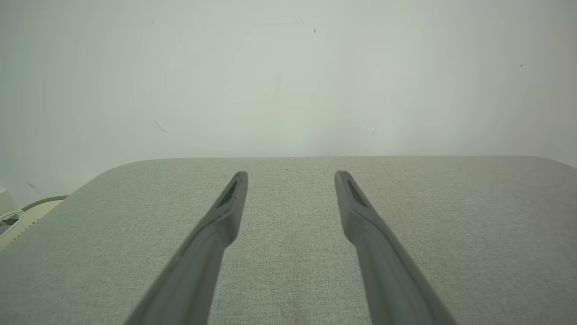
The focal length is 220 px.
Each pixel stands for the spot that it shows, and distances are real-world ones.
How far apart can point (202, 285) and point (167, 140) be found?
1.902 ft

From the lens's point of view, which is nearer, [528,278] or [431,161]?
[528,278]

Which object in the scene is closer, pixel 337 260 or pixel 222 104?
pixel 337 260

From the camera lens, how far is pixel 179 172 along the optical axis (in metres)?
0.385

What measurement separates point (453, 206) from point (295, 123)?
367 millimetres

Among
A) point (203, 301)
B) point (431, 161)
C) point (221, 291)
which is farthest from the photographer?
point (431, 161)

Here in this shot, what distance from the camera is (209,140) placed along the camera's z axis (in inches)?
22.34

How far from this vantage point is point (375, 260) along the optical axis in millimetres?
66

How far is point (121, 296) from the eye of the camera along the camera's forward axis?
0.626 ft

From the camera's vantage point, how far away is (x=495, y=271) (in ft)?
0.683

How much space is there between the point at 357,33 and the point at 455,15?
0.735 feet

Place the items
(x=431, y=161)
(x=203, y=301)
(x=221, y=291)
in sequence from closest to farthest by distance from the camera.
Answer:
(x=203, y=301), (x=221, y=291), (x=431, y=161)

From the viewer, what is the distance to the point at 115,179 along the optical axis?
37.4 cm

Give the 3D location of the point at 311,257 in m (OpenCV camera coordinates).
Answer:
(0.024, 0.103, 0.224)

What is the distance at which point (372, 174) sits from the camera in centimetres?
37.6

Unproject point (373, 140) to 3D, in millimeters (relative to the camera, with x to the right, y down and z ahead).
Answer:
(230, -43, 592)

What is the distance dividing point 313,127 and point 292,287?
0.421m

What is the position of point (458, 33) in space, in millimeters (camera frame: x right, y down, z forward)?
(391, -281, 489)

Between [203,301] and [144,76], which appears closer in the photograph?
[203,301]

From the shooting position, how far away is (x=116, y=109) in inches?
20.67

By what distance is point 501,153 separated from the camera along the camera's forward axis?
0.628m

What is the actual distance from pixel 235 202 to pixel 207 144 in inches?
20.47

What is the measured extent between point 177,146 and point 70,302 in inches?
16.79
